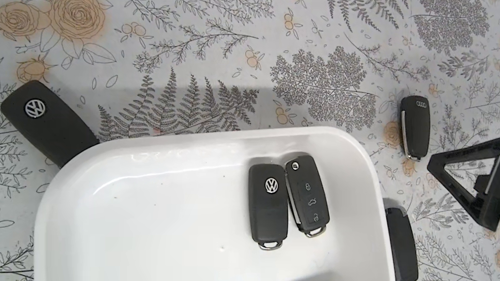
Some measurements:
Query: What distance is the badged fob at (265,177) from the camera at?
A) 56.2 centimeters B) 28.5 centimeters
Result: B
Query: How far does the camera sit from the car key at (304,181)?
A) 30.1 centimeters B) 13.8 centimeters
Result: A
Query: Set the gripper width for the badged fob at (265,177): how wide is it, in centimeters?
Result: 3.3 centimeters.
